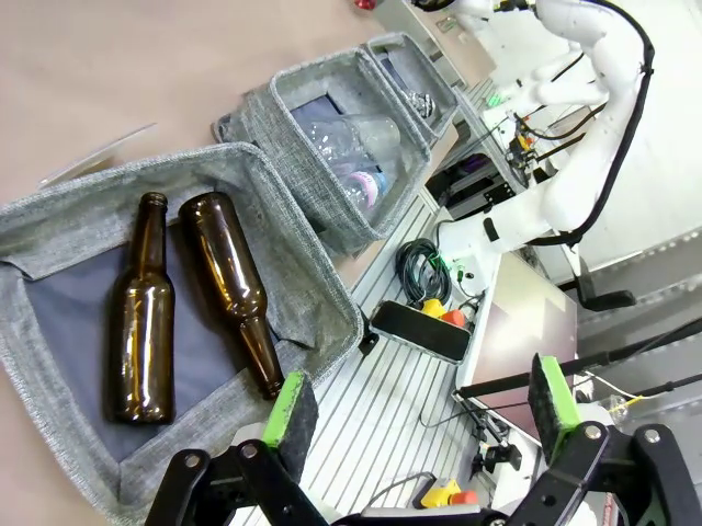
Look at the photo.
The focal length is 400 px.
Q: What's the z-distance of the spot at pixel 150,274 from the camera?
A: ~28.6 cm
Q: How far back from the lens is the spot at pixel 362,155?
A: ~62.2 cm
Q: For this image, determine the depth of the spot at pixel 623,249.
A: ~303.1 cm
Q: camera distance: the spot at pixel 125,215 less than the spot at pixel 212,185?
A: yes
